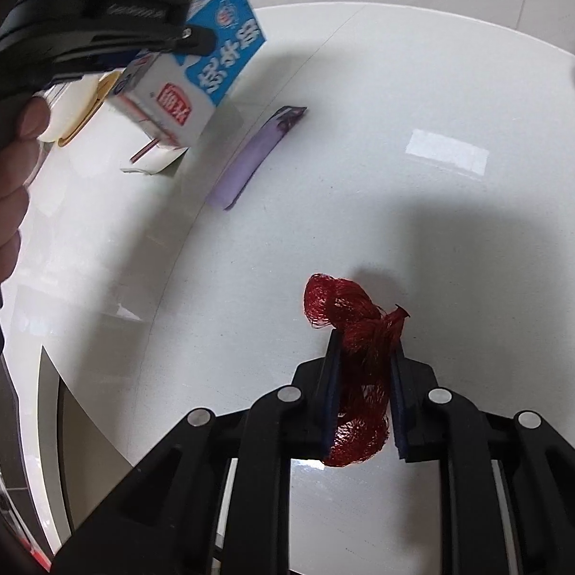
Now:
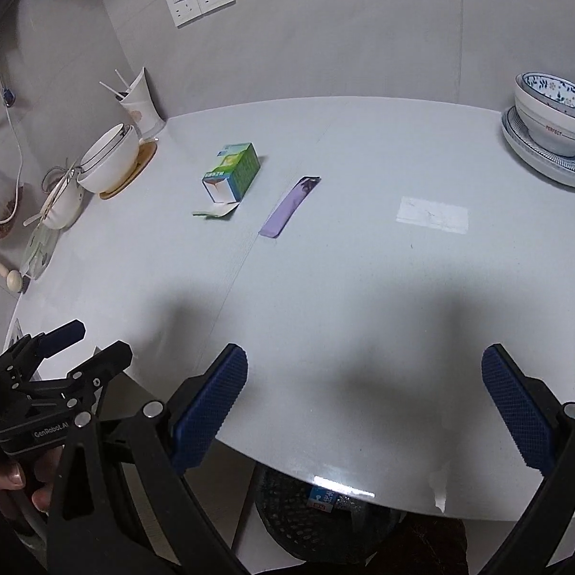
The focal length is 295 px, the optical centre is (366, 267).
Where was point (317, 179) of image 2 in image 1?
[302, 112]
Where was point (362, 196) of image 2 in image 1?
[374, 143]
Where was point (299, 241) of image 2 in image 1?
[263, 219]
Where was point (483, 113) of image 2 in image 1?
[552, 50]
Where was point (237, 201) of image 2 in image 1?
[186, 145]
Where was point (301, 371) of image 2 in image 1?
hidden
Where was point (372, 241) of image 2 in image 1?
[386, 231]
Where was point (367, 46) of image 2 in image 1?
out of view
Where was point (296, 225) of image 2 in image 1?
[261, 189]
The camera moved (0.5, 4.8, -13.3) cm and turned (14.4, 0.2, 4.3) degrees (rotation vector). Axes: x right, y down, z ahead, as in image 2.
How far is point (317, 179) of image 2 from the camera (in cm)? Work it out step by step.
In image 1: (302, 112)
Lens distortion: too large to triangulate
Depth ≈ 35.7 cm
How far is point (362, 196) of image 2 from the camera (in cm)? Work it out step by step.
In image 1: (374, 143)
Lens distortion: too large to triangulate
Depth ≈ 33.6 cm
